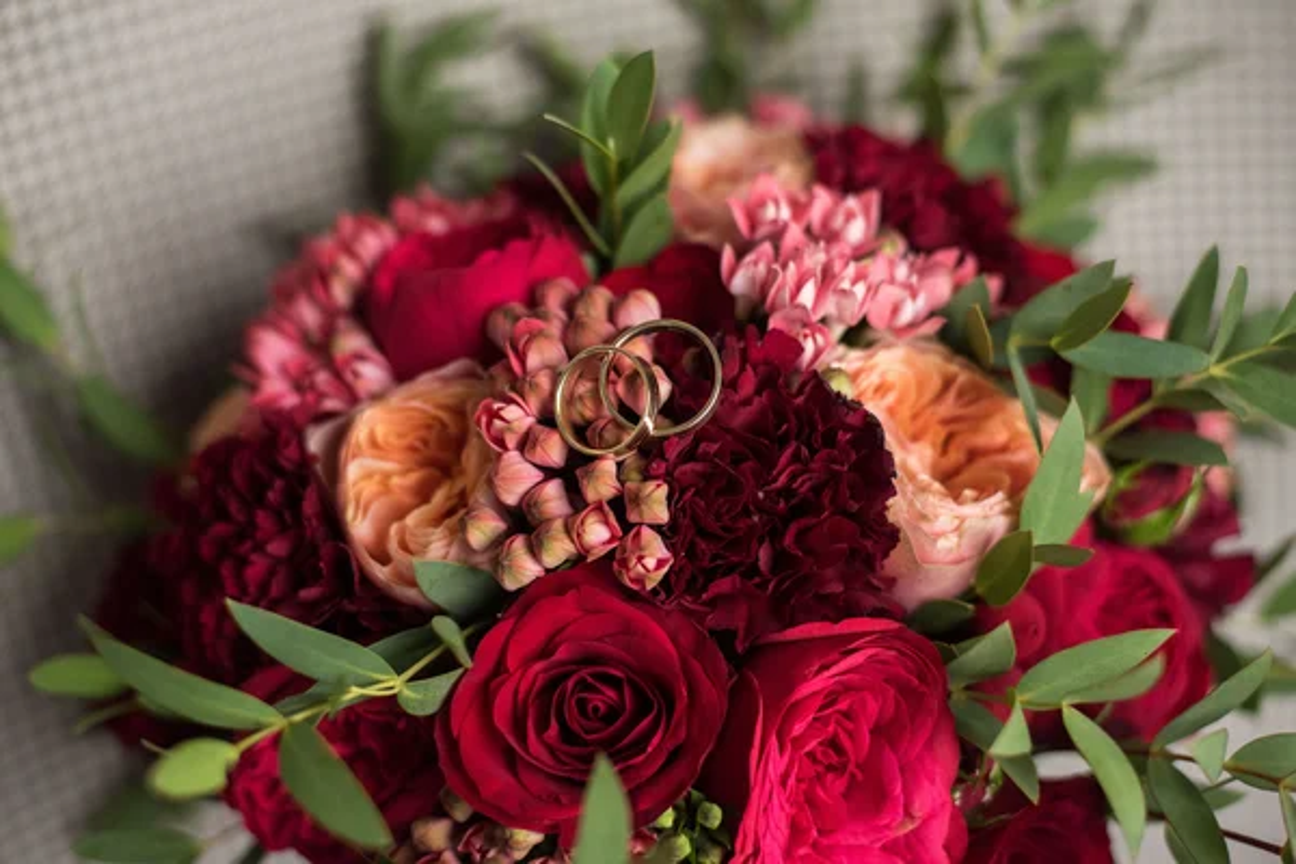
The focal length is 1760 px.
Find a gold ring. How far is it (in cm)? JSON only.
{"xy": [664, 329], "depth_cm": 32.3}
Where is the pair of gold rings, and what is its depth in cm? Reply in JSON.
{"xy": [651, 389], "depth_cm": 31.1}
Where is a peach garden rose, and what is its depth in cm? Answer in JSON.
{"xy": [949, 461], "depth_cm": 33.8}
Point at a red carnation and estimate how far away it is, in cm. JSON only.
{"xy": [776, 497], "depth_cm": 30.5}
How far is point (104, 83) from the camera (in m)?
0.401
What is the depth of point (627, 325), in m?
0.327
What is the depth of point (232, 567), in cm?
33.0
